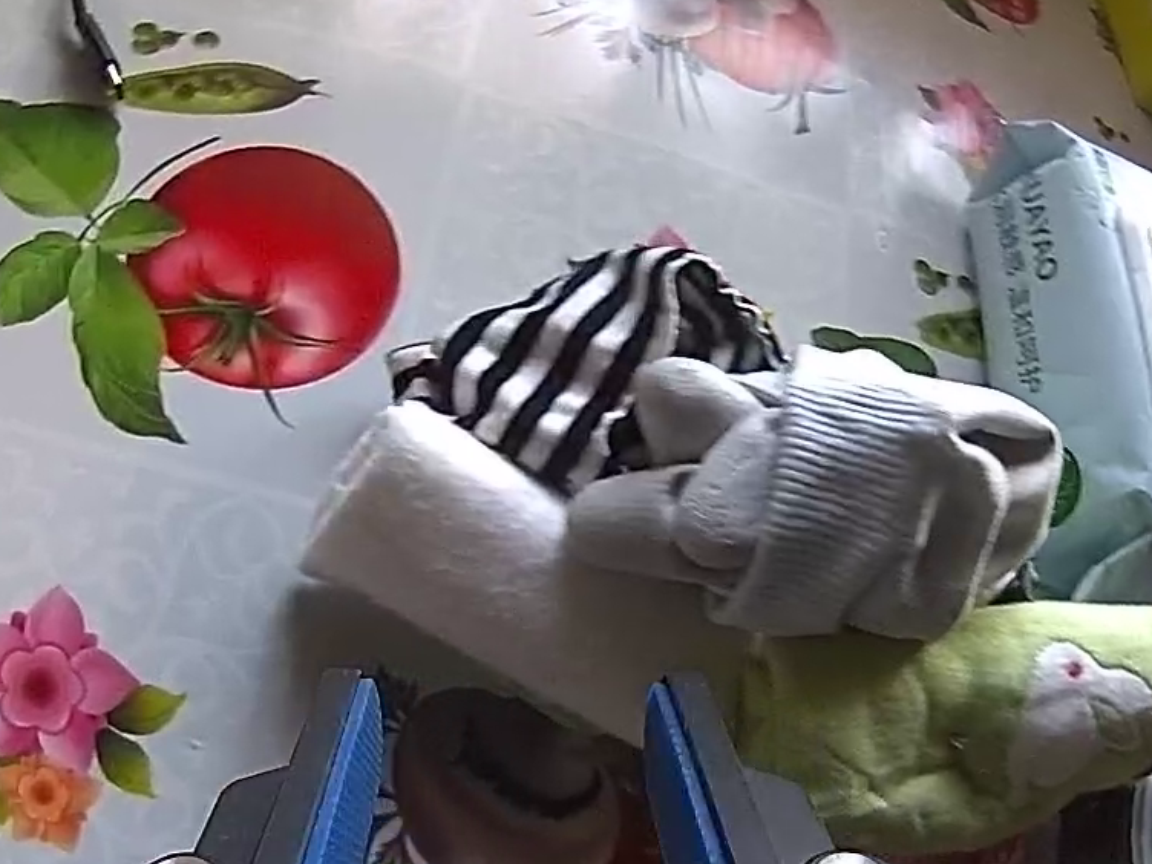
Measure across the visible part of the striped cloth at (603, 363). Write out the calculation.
Actual span ≈ 6.5 cm
Edges: (467, 428), (742, 297)
Span in pixels = √((742 − 467)² + (428 − 297)²) = 305 px
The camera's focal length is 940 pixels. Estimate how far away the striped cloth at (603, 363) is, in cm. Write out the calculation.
Depth = focal length × actual span ÷ span in pixels = 940 × 6.5 ÷ 305 = 20.0 cm
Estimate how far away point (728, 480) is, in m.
0.167
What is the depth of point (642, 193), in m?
0.260
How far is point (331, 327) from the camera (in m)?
0.227
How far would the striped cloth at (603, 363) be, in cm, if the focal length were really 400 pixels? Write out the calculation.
Depth = focal length × actual span ÷ span in pixels = 400 × 6.5 ÷ 305 = 8.5 cm
